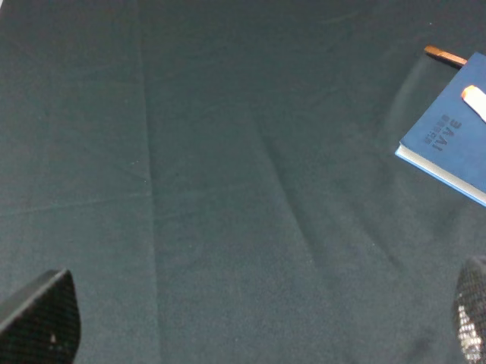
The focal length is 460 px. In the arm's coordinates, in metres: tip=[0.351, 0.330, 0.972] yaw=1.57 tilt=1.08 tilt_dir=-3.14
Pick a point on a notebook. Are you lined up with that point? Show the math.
Notebook: pixel (456, 145)
Where the gripper would land if lowered vertically: below the image
Error right in the image ~ 0.188 m
Error up in the image ~ 0.238 m
Image right, in the arm's axes = (cos(yaw), sin(yaw)) = (cos(1.57), sin(1.57)) = (0.001, 1.000)
Image up, in the arm's axes = (-sin(yaw), cos(yaw)) = (-1.000, 0.001)
Move = error right * image right + error up * image up = 0.188 * (0.001, 1.000) + 0.238 * (-1.000, 0.001) = (-0.238, 0.188) m
Goal = tip + move = (0.351, 0.330) + (-0.238, 0.188) = (0.113, 0.518) m
Distance to move = sqrt((-0.238)**2 + 0.188**2) = 0.303 m
Lined up (within 0.02 m)? 0.303 >= 0.02, so no
